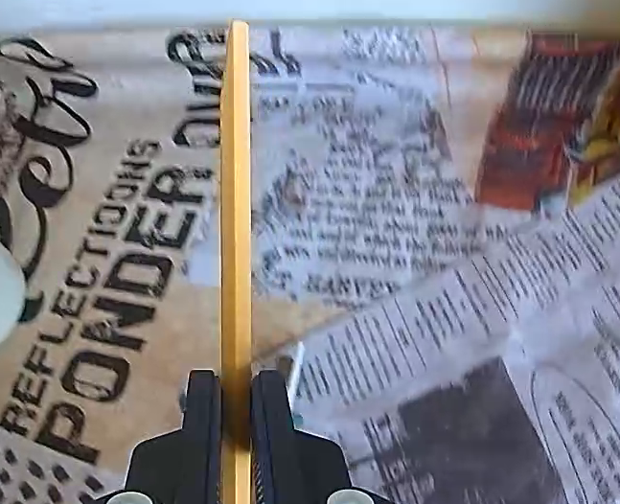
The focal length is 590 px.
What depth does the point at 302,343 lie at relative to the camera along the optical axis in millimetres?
284

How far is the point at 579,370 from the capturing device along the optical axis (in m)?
0.250

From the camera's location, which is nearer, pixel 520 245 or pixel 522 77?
pixel 520 245

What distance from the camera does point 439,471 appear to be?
237 mm

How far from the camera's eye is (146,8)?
0.371 m

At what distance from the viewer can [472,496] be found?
0.228m

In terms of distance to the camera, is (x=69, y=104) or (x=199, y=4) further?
(x=69, y=104)

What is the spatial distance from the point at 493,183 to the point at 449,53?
3.06 inches

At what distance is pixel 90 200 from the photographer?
363mm

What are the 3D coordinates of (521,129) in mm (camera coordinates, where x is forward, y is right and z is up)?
(336, 129, 72)

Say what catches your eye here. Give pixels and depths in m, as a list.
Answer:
- yellow chopstick (235,226): 0.125 m
- newspaper-covered desk (578,341): 0.260 m

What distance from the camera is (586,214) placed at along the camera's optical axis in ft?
0.974

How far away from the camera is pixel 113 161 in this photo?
14.97 inches

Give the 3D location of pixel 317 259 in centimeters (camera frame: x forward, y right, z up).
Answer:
(31.0, 0.4, -0.4)

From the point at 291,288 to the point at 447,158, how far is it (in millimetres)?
118

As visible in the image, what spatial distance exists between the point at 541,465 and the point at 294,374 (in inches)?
4.74

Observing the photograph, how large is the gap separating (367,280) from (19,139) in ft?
0.980

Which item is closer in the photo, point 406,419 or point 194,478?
point 194,478
